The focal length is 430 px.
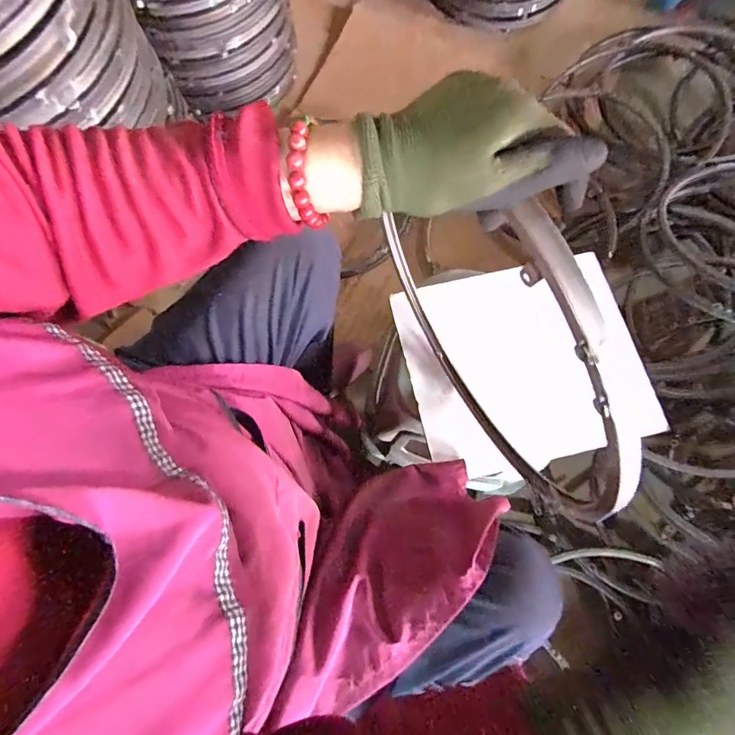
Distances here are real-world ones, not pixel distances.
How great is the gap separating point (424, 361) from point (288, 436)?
229 mm

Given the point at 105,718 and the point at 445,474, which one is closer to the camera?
the point at 105,718

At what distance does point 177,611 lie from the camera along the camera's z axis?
0.223m

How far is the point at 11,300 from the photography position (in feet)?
0.801

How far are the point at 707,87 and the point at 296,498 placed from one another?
1380 millimetres

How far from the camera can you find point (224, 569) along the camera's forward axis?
26.6 centimetres

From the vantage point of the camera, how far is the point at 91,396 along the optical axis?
0.811ft

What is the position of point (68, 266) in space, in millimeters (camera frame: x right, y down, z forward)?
(-182, -61, 263)

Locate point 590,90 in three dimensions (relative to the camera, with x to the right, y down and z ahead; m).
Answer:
(0.532, -0.660, 1.032)

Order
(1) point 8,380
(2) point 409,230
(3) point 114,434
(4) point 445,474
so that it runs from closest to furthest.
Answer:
(1) point 8,380, (3) point 114,434, (4) point 445,474, (2) point 409,230

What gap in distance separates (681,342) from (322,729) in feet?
3.100

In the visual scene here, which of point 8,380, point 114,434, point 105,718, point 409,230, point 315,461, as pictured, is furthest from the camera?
point 409,230

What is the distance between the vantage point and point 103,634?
17.6 centimetres

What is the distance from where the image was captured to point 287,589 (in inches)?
13.82

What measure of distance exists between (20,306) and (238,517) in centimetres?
19.4

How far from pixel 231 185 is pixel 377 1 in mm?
1260

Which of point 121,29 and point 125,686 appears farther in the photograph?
point 121,29

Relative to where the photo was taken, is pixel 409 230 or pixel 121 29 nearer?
pixel 121 29

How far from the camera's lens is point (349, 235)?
1.055 meters

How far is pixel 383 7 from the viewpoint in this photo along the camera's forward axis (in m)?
1.156

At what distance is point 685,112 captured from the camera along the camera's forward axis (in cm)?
110.7

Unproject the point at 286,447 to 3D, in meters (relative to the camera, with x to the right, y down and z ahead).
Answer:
(-0.094, 0.094, 0.505)

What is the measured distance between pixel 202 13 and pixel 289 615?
1.030m
